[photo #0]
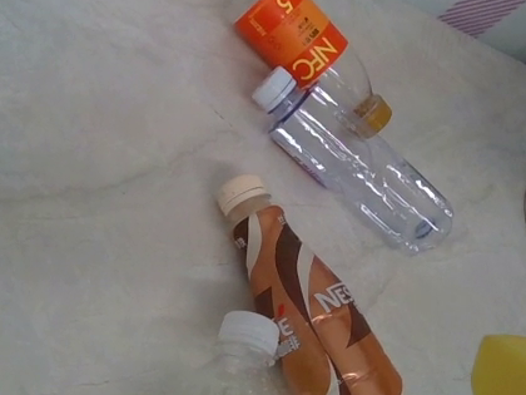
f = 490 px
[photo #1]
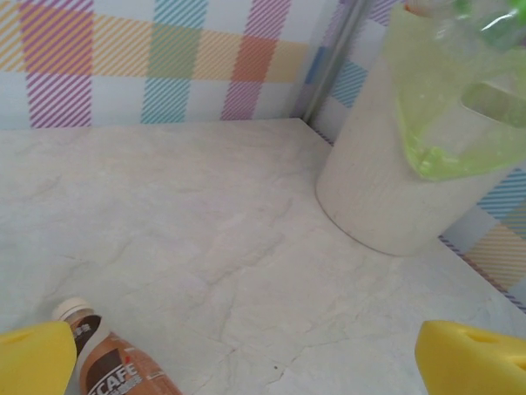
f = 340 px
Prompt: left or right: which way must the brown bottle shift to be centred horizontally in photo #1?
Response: right

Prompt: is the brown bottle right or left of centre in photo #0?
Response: right

